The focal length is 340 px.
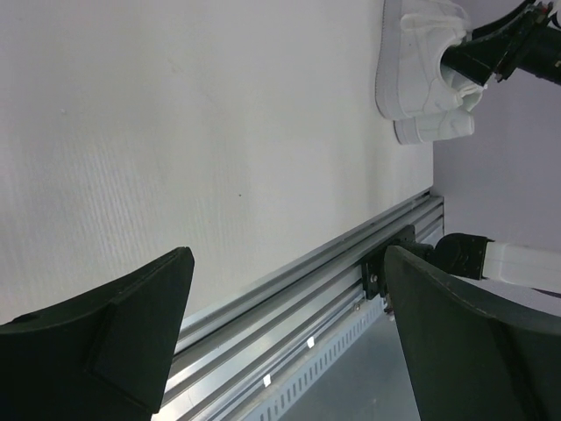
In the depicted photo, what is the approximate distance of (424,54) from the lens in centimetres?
47.6

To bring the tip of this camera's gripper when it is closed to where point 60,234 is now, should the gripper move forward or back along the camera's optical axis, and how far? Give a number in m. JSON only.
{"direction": "forward", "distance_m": 0.056}

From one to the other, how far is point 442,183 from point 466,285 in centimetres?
77.7

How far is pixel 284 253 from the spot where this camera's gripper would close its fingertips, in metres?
0.23

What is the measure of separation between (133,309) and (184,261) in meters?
0.05

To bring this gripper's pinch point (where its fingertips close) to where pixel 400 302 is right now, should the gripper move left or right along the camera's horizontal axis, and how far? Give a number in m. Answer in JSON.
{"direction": "right", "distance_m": 0.042}

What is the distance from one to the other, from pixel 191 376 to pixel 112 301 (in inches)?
9.25

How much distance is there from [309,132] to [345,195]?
0.11 metres

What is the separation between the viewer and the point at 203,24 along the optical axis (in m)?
0.27

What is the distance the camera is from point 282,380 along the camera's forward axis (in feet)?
1.25

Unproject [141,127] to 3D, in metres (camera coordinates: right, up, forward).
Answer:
(-0.101, 0.059, 0.239)

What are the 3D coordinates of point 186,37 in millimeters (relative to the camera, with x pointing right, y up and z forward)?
(-76, 133, 261)

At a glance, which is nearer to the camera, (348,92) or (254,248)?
(254,248)

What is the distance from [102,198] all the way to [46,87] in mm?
71

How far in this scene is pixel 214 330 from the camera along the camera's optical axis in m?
0.31

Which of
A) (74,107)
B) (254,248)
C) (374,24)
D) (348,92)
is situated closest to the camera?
(74,107)

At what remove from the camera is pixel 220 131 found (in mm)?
293

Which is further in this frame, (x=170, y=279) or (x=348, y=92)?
(x=348, y=92)

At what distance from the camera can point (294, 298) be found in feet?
1.28

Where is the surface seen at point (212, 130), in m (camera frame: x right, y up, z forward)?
(-0.061, 0.068, 0.286)

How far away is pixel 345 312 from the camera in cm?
48.2

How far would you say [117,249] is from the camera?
232 mm

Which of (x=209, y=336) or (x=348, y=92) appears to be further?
(x=348, y=92)

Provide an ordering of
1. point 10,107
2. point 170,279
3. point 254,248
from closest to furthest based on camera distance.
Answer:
point 170,279 < point 10,107 < point 254,248

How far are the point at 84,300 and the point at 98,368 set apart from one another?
0.02m

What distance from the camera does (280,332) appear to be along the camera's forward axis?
1.234 ft

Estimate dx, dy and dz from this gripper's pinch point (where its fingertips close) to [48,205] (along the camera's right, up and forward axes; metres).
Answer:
(-0.140, 0.022, 0.050)
